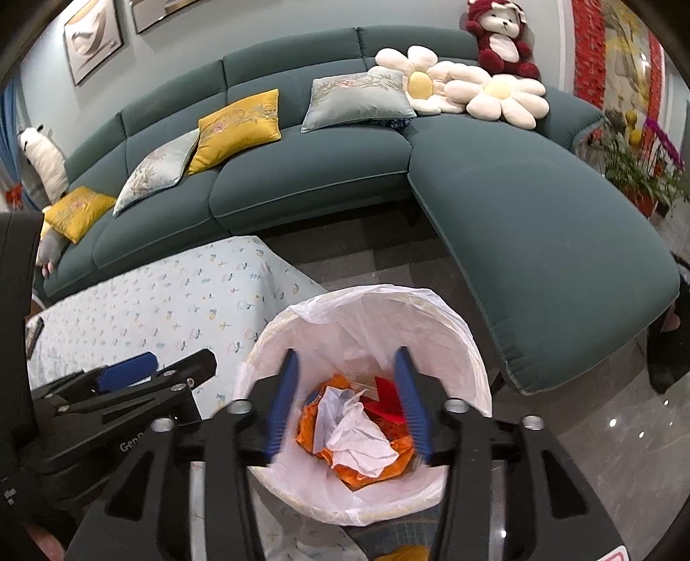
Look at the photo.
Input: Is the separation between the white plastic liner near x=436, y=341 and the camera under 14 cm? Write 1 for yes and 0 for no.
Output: 0
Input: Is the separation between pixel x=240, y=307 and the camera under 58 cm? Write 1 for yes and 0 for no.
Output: 1
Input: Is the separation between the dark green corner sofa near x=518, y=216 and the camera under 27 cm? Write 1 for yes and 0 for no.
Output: 0
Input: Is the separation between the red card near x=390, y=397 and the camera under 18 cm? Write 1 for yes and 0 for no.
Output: 0
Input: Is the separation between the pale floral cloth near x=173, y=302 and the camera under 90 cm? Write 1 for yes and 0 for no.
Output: 1
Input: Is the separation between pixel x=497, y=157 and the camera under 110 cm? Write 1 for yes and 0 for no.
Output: 1
